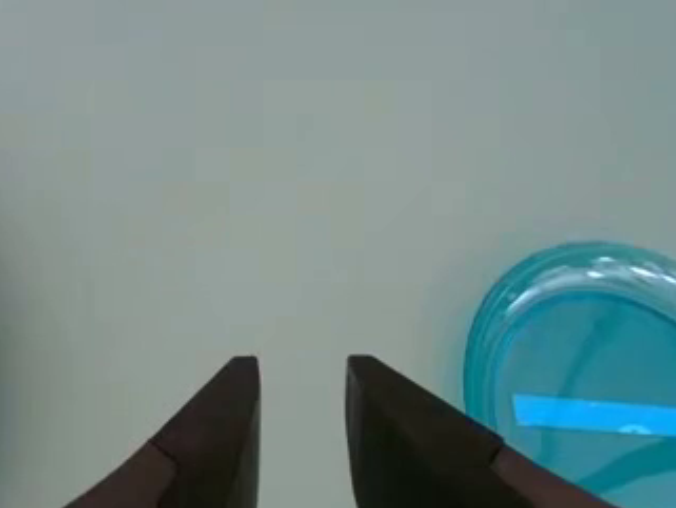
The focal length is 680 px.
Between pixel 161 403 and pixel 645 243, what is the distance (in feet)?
0.773

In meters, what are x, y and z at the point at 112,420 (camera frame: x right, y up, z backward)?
(-0.078, -0.058, -0.227)

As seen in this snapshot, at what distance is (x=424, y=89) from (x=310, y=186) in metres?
0.088

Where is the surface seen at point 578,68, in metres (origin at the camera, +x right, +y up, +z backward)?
(0.125, 0.098, -0.385)

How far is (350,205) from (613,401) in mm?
131

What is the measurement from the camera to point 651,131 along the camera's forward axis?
378mm

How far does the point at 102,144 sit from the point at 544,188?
8.03 inches

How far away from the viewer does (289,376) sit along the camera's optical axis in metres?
0.255

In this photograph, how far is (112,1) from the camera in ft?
1.029

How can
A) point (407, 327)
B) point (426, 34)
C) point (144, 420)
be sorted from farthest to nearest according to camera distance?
point (426, 34)
point (407, 327)
point (144, 420)

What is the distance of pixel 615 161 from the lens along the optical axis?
0.360 metres

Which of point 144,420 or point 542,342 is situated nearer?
point 144,420

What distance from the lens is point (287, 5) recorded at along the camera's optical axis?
0.346 m

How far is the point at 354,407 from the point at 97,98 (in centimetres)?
23.4

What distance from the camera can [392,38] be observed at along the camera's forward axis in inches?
14.02

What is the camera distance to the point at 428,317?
0.937ft

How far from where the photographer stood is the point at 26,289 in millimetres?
238

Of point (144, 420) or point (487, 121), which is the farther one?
point (487, 121)

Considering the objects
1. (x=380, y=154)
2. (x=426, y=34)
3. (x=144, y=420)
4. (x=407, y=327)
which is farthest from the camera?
(x=426, y=34)

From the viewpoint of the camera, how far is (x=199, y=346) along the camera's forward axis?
0.249 metres

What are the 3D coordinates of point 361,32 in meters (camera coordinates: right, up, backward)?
(0.011, 0.112, -0.351)

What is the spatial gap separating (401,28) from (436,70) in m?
0.030
